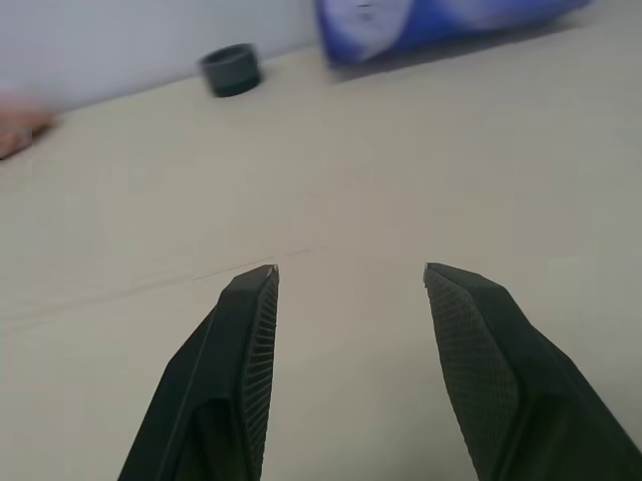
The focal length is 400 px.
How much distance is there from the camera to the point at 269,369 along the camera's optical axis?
0.08m

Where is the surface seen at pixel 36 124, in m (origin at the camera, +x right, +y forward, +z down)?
(-0.322, 0.443, -0.133)

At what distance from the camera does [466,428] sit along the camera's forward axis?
7.7cm

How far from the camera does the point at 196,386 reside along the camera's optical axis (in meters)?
0.06

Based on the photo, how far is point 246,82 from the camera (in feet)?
1.33

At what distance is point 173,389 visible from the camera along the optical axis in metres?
0.06

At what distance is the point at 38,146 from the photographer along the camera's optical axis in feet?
1.42

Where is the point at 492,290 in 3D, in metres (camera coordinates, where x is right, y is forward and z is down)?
(0.033, 0.076, 0.009)

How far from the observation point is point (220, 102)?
1.322 ft

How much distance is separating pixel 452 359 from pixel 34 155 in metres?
0.48

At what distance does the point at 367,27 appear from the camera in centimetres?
33.4

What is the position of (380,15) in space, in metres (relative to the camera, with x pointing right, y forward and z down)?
(0.050, 0.330, -0.191)

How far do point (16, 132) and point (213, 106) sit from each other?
216 mm

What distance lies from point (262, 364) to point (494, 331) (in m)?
0.04

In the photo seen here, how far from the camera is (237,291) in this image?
0.257 ft
